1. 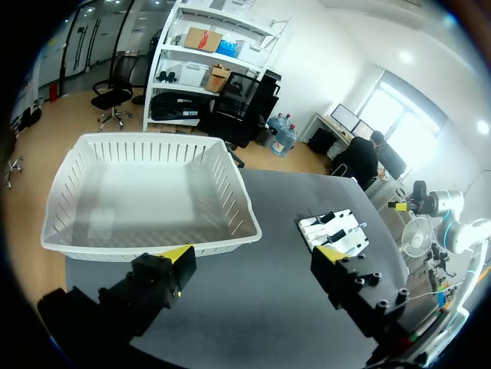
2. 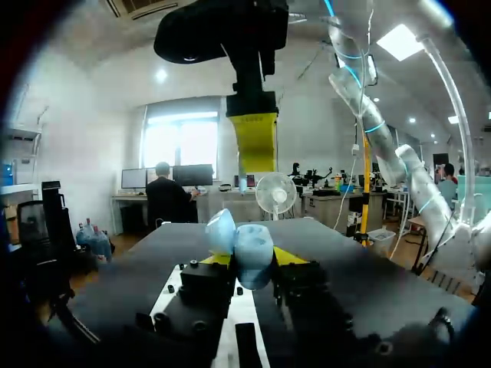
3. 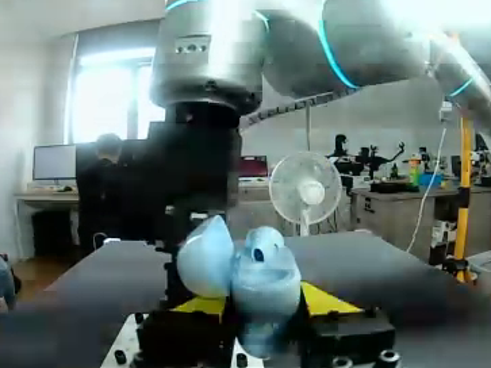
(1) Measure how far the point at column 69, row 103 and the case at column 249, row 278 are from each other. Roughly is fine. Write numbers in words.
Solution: three hundred forty-three centimetres
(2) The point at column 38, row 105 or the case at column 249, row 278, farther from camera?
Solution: the point at column 38, row 105
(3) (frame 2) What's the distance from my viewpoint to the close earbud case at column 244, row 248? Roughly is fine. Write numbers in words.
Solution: nine centimetres
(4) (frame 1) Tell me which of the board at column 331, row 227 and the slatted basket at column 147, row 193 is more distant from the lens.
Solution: the board
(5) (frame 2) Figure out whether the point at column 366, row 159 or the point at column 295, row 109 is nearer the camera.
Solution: the point at column 366, row 159
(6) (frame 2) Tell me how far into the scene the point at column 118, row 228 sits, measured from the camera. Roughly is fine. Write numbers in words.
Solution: two hundred six centimetres
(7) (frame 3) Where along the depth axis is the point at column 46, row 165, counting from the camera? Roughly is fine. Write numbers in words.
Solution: two hundred thirty-seven centimetres
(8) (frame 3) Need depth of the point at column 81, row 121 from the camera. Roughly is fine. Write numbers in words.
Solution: two hundred eighty centimetres
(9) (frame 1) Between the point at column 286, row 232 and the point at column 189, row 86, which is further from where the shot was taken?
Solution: the point at column 189, row 86
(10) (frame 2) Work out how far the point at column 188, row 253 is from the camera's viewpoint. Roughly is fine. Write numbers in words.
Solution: thirty-eight centimetres
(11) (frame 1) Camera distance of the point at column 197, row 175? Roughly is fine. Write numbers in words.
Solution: thirty-five centimetres
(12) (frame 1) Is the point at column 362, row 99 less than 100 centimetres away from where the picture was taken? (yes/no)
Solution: no
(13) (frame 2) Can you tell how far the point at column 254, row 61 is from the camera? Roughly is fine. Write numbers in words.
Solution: seven centimetres
